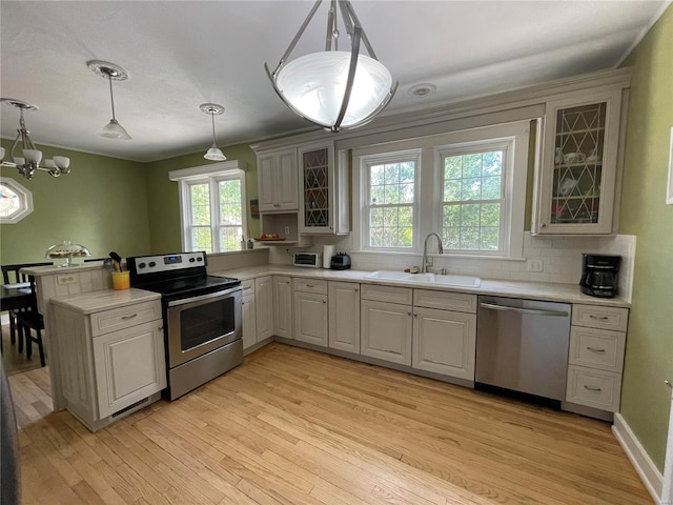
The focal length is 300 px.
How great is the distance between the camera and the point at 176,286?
98.8 inches

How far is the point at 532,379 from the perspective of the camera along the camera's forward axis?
2.24 meters

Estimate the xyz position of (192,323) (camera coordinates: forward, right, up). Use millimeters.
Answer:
(2484, -1199, -593)

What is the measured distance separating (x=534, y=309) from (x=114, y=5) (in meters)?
3.26

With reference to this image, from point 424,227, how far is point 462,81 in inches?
53.1

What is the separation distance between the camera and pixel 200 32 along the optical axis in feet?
6.11

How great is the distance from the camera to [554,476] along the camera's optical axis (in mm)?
1657

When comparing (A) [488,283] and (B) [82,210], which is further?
(B) [82,210]

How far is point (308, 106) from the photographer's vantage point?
1.18 meters

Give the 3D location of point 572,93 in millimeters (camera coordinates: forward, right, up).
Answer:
(2193, 1741, 1175)

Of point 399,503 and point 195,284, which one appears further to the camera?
point 195,284

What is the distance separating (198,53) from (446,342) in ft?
9.56

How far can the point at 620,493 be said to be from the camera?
1546 mm

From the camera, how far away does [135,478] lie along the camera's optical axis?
5.44 feet

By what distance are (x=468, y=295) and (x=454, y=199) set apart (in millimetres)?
1093

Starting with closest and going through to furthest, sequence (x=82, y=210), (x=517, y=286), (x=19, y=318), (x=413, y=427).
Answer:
(x=413, y=427), (x=517, y=286), (x=19, y=318), (x=82, y=210)

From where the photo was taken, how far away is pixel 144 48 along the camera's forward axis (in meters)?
2.03

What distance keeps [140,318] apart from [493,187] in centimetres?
321

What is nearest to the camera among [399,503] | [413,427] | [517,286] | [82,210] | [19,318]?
[399,503]

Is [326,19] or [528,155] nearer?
[326,19]

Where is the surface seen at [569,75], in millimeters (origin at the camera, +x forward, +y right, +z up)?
(2395, 1875, 1426)

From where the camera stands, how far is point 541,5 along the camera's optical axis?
65.2 inches

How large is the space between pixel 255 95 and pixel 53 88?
1710mm
